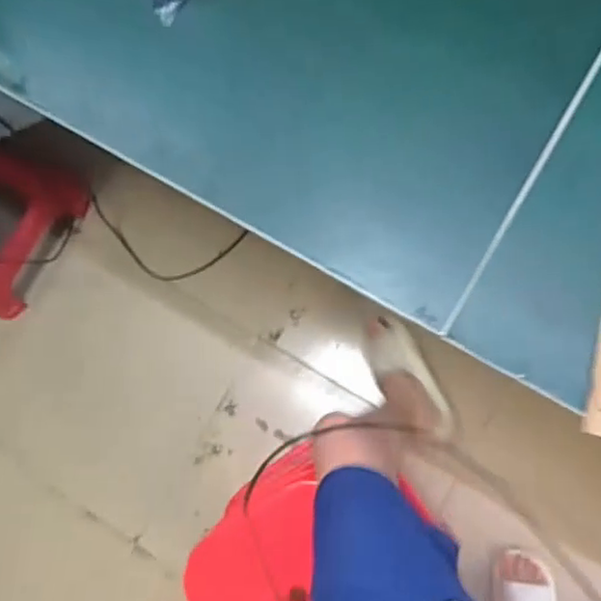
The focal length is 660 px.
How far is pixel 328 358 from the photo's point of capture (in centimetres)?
135.7

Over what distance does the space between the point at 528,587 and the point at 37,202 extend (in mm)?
1251

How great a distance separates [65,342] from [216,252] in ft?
1.409

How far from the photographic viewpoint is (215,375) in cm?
141.3

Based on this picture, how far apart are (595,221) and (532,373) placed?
0.504 ft

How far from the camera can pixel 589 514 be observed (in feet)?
4.045

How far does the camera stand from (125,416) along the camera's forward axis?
4.914 feet

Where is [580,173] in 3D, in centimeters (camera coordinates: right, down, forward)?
(26.4, -11.8, 60.1)

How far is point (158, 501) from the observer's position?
1.406 m

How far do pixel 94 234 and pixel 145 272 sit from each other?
13.9cm

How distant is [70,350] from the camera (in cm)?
155.3

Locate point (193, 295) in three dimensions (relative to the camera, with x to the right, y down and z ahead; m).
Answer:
(-0.226, -0.006, 1.437)

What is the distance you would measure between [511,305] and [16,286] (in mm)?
1201

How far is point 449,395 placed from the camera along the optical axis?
123.9 cm

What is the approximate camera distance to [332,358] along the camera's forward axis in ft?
4.436

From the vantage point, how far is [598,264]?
587mm

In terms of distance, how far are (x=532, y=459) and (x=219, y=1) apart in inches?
38.17

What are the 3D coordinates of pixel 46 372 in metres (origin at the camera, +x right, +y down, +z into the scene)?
(-0.590, 0.175, 1.580)
